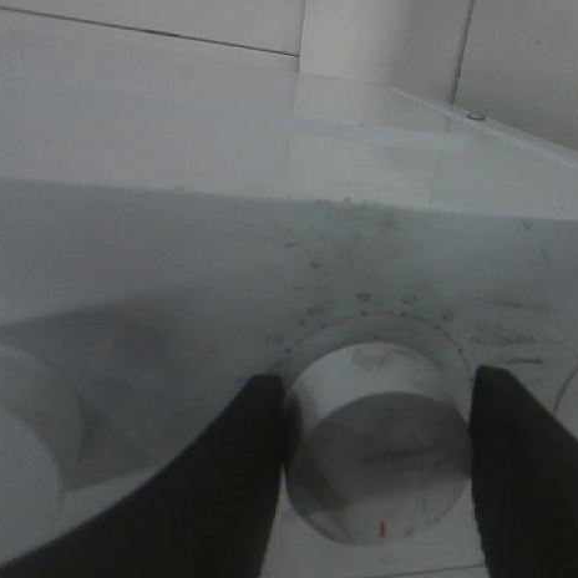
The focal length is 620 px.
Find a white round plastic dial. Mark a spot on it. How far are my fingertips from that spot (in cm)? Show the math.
Where the fingertips would meet: at (374, 416), depth ≈ 12.0 cm
White round plastic dial: at (374, 440), depth ≈ 11.3 cm
Forward = object depth − fingertip depth = 11.3 − 12.0 = -0.7 cm
Right of the fingertips ≈ 0.0 cm
Down from the fingertips ≈ 0.2 cm
Straight-line distance = √(forward² + right² + down²) = √((-0.7)² + 0.0² + 0.2²) = 0.7 cm
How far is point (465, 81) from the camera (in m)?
0.37
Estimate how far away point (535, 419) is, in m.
0.10
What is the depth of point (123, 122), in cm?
15.0
